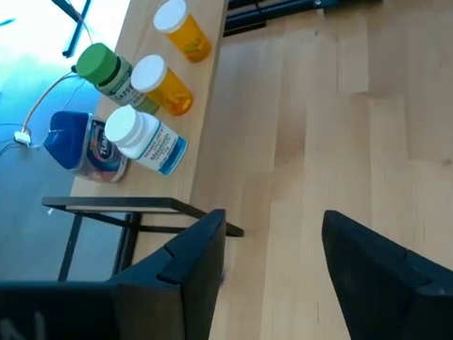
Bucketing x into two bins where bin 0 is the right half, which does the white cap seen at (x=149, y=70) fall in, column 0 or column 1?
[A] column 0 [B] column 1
B

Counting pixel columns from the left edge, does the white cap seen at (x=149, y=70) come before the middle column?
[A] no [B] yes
B

